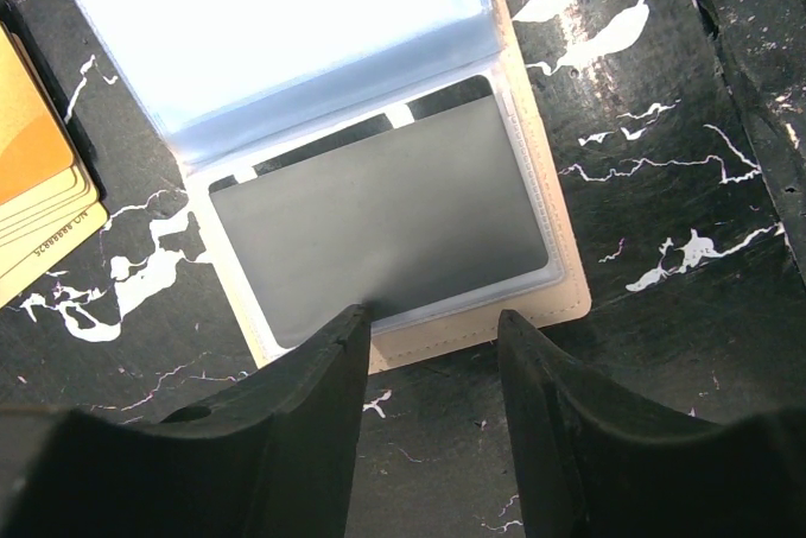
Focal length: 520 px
Is the orange credit card @ (10, 151) beyond where the jaws end up after a 2 centimeters advance along their pointing direction? Answer in JSON.
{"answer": true}
Operator question: is the orange credit card @ (10, 151) on the right of the gripper? Answer in JSON.
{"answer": false}
